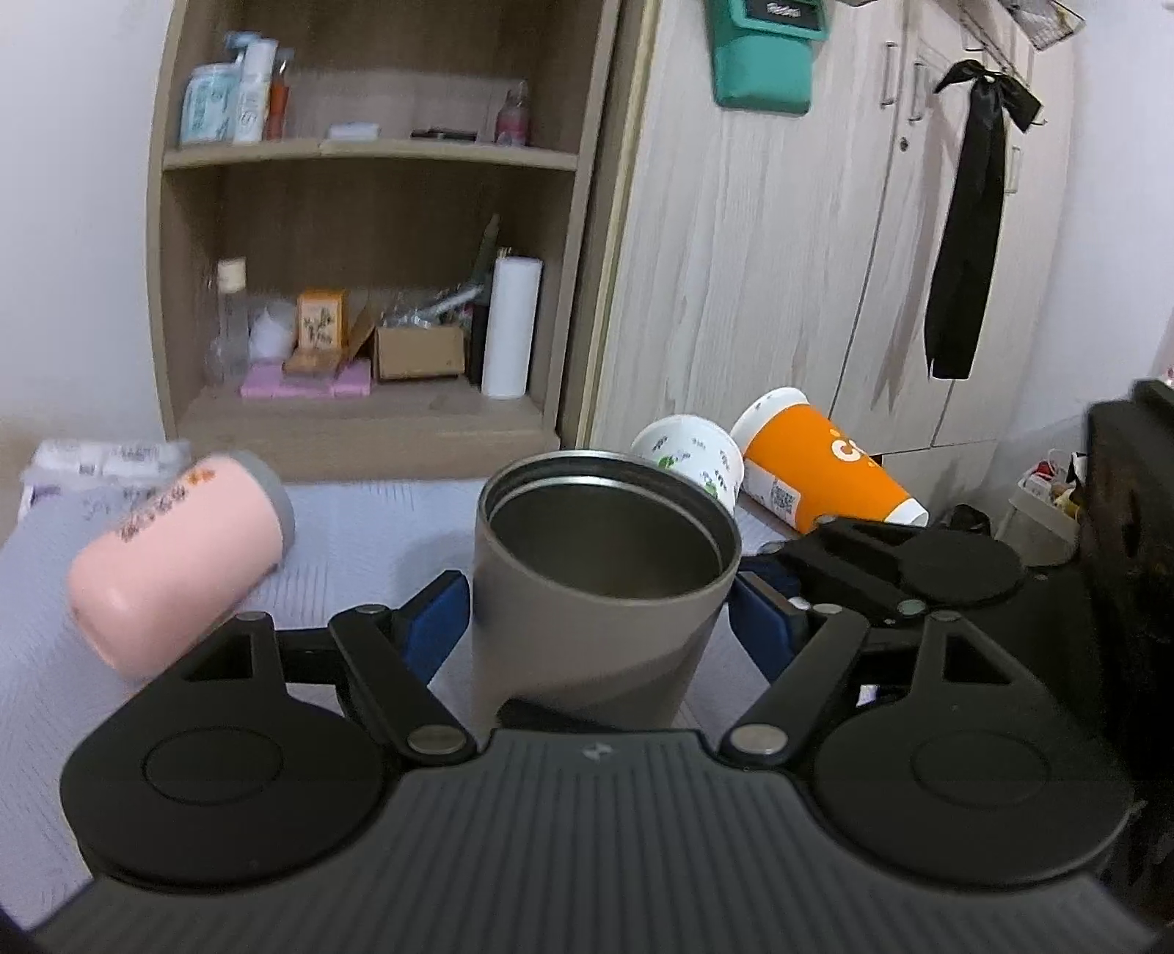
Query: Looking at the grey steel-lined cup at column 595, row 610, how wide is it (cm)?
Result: To grasp the grey steel-lined cup at column 595, row 610, the gripper must open about 6.3 cm.
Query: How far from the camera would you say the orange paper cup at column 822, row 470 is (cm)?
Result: The distance from the camera to the orange paper cup at column 822, row 470 is 32.3 cm.
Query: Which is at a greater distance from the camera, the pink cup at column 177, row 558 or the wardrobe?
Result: Of the pair the pink cup at column 177, row 558 and the wardrobe, the one farther out is the wardrobe.
